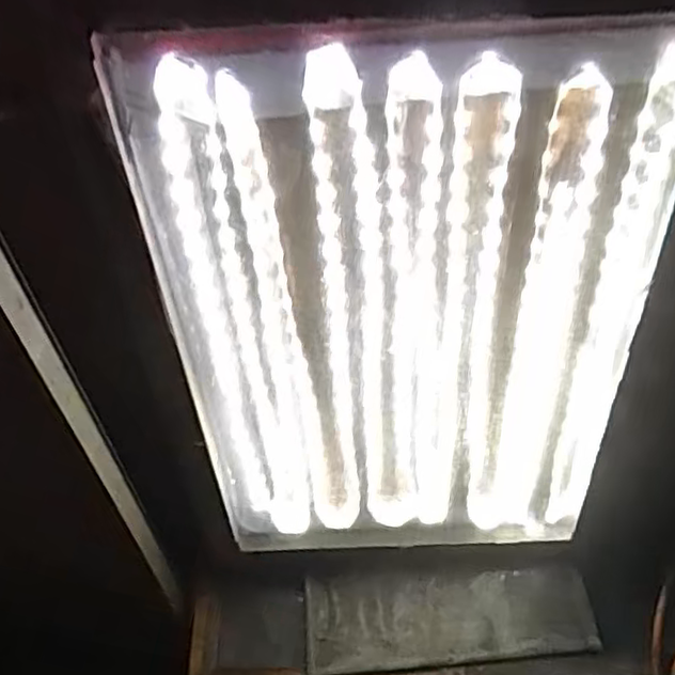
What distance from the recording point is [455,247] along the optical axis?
0.637 meters

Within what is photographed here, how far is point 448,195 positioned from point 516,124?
7.7 centimetres

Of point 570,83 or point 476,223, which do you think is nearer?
point 570,83

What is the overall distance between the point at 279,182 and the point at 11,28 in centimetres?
20.8

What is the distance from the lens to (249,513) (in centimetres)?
89.8

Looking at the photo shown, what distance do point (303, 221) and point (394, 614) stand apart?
1.823 feet

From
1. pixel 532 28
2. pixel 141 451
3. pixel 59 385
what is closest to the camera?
pixel 532 28

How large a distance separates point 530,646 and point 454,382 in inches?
15.36

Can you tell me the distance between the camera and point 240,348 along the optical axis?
0.712m

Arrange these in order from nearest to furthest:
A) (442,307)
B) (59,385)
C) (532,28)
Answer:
(532,28) < (59,385) < (442,307)

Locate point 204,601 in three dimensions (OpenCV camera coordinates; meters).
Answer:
(-0.164, 0.329, 0.846)

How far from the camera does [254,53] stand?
0.549m

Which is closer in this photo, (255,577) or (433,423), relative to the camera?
(433,423)

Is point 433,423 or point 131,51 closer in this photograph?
point 131,51

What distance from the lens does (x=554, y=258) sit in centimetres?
63.8

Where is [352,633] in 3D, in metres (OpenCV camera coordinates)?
(0.021, 0.392, 0.887)

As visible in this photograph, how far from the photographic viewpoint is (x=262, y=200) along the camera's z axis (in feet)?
2.022

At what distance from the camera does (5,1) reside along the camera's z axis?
505mm

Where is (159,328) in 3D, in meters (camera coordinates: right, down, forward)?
(-0.162, -0.005, 0.664)

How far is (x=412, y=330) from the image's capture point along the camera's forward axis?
27.39 inches

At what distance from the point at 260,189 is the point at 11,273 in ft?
0.667

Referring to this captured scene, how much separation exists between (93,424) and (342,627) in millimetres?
445

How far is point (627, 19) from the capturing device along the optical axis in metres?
0.519
